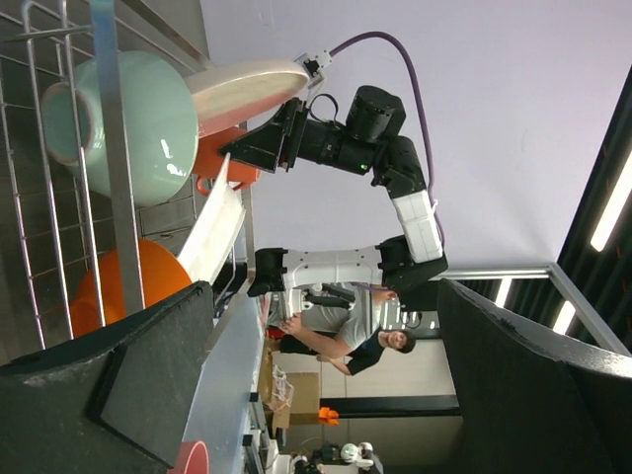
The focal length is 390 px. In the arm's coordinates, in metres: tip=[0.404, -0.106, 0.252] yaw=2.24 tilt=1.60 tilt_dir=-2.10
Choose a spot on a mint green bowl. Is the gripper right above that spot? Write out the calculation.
Mint green bowl: at (139, 118)
Going straight down, the gripper lands: left of the picture
Gap right in the picture ~ -0.047 m, ignoring height (the point only appears right of the landing spot because of the viewpoint)
Gap up in the picture ~ 0.143 m
Picture right, in the arm's axes = (cos(yaw), sin(yaw)) = (cos(2.24), sin(2.24)) = (-0.620, 0.784)
Picture up, in the arm's axes = (-sin(yaw), cos(yaw)) = (-0.784, -0.620)
Move = gap right * picture right + gap up * picture up = -0.047 * (-0.620, 0.784) + 0.143 * (-0.784, -0.620) = (-0.083, -0.126) m
Target = tip + move = (0.404, -0.106) + (-0.083, -0.126) = (0.321, -0.232) m
Distance to move = sqrt((-0.083)**2 + (-0.126)**2) = 0.151 m
Lined up (within 0.02 m)? 0.151 >= 0.02, so no
